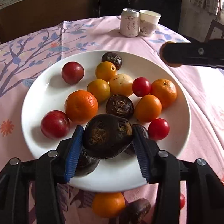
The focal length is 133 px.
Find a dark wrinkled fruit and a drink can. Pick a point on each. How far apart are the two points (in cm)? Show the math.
Dark wrinkled fruit: pixel (107, 136), depth ≈ 10.3 cm
Drink can: pixel (130, 22), depth ≈ 36.6 cm
Gap across the image ≈ 27.1 cm
Depth gap = 36.6 - 10.3 = 26.3 cm
Distance = √(gap across the image² + depth gap²) = √(27.1² + 26.3²) = 37.8 cm
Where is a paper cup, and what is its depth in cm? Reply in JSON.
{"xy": [149, 20], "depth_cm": 36.1}
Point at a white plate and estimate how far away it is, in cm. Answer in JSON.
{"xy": [40, 92], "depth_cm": 20.3}
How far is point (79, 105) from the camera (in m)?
0.164
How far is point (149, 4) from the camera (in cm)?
99.7
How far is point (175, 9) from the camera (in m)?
1.082
